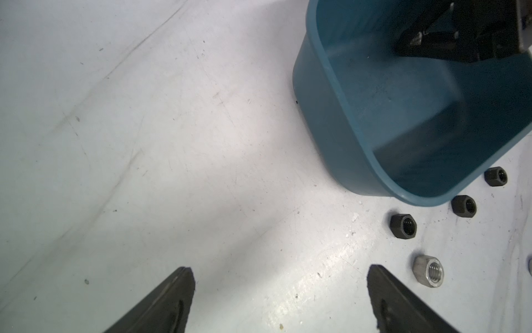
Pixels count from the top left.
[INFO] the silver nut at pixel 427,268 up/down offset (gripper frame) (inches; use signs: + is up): -3
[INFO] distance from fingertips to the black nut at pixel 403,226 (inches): 6
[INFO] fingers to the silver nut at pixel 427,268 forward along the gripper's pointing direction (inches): 2
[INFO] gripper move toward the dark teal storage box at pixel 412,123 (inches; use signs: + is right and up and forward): +6, +1, +6
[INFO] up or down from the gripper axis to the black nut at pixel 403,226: down
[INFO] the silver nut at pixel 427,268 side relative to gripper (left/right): right
